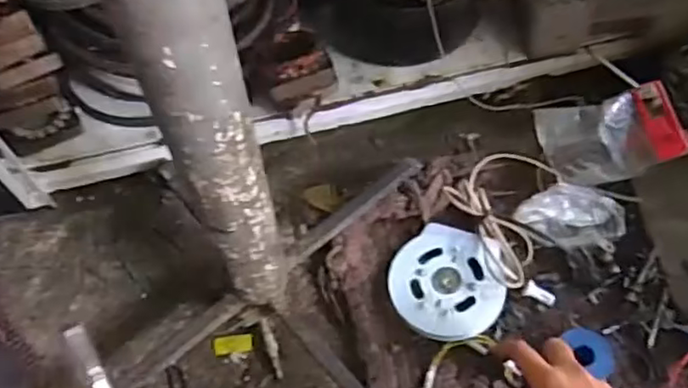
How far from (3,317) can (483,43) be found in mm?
624

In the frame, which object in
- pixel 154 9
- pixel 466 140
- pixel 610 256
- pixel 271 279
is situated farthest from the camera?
pixel 466 140

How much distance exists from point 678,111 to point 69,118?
26.63 inches

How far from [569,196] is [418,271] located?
0.623 ft

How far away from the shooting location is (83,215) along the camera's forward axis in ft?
2.491

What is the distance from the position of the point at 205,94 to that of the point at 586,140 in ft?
1.710

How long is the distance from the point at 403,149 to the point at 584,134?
0.707ft

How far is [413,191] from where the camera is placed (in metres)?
0.715

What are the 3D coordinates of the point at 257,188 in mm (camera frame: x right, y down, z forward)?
(-64, -4, 471)

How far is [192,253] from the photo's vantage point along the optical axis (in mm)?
728

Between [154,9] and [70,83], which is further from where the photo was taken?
[70,83]

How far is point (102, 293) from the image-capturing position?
71.3 cm

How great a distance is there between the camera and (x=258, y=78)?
2.239 ft

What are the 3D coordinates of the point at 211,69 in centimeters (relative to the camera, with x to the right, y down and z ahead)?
(-7.1, -6.7, 34.1)

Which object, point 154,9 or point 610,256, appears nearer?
point 154,9

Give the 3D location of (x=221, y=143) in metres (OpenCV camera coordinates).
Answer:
(-0.076, -0.031, 0.395)

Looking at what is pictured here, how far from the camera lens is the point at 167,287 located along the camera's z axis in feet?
2.350

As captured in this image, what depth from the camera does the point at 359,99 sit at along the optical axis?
743 mm

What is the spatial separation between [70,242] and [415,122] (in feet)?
1.440

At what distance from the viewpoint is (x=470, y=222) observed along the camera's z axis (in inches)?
28.35

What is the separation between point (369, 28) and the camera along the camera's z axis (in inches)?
28.37

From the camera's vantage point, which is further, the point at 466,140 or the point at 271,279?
the point at 466,140

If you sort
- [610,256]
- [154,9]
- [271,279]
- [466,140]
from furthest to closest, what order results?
[466,140]
[610,256]
[271,279]
[154,9]
